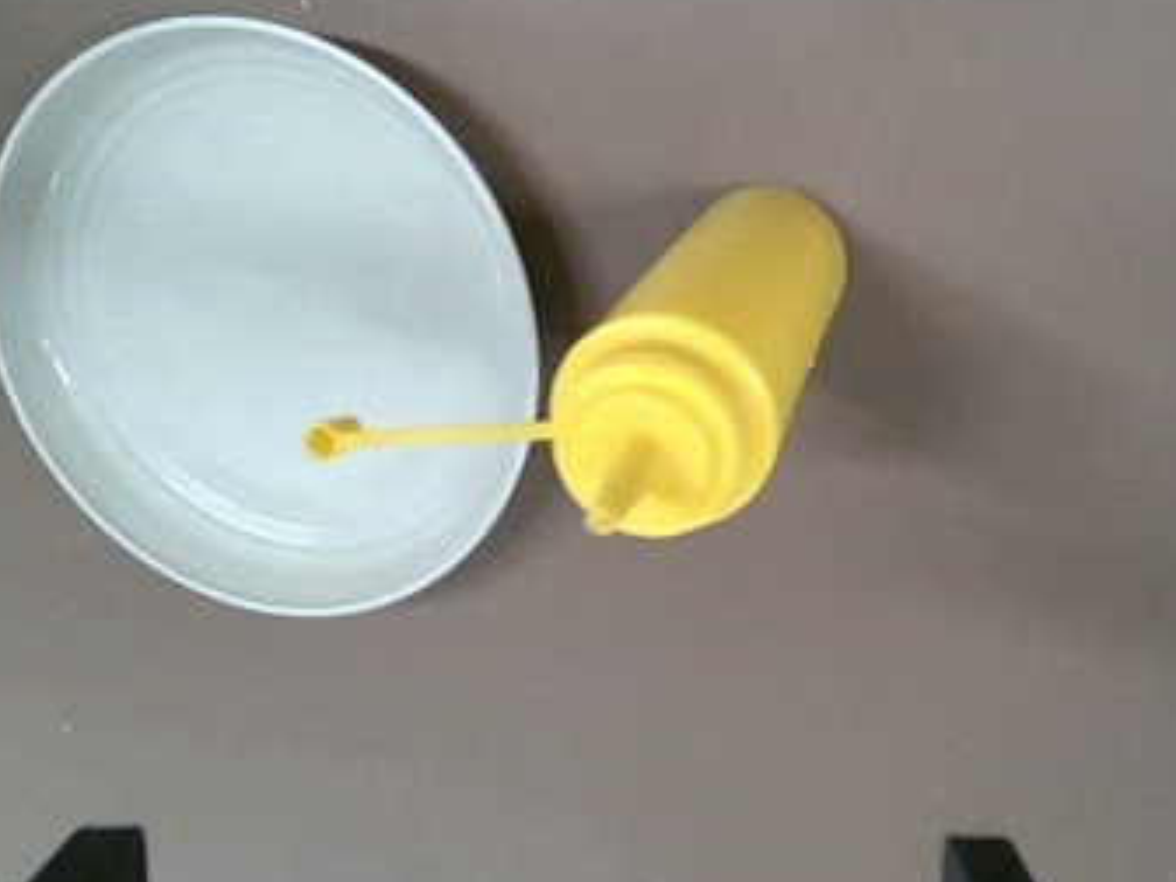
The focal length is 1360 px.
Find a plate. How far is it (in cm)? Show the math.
Position in the image: (243, 246)
Endpoints: (39, 93), (482, 536)
Size in pixels = √((482 − 39)² + (536 − 93)²) = 626 px
True size ≈ 19.7 cm
Depth = focal length × true size ÷ size in pixels = 1360 × 19.7 ÷ 626 = 42.8 cm
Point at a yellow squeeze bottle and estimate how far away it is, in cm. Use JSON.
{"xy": [673, 400], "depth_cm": 27.1}
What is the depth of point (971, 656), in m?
0.423
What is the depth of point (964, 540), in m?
0.412
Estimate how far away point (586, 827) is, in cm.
48.7
